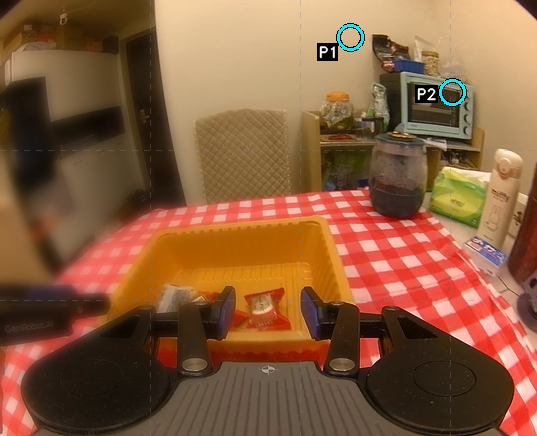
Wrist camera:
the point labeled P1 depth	102 cm.
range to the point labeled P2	85 cm.
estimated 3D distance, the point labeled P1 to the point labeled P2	63 cm.
